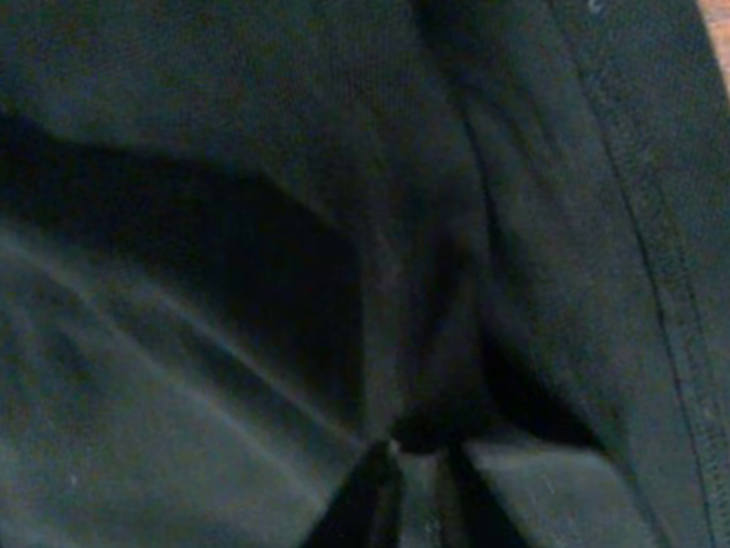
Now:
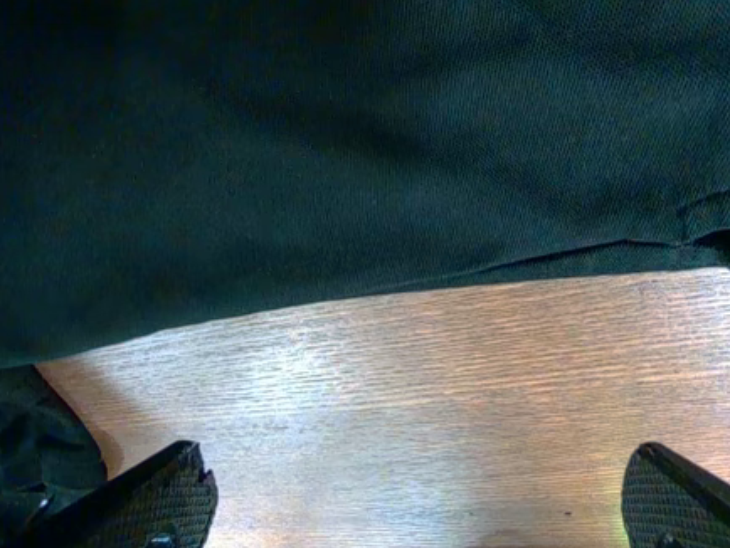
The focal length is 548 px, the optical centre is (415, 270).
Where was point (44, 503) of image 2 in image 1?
out of view
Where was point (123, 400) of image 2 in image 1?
out of view
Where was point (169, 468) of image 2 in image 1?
on the gripper
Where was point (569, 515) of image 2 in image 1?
out of view
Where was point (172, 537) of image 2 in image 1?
on the gripper
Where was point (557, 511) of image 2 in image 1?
out of view
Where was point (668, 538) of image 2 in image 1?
on the gripper
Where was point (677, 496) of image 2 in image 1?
on the gripper
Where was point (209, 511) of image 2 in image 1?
on the gripper
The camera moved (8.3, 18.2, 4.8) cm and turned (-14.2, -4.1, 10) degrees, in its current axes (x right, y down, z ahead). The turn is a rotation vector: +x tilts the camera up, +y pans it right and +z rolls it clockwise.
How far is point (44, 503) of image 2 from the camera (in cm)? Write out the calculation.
Same point in image 1: out of view, so can't triangulate
Estimated depth ≈ 31.9 cm
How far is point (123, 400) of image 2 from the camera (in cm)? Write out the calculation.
Same point in image 1: out of view, so can't triangulate
Estimated depth ≈ 26.1 cm
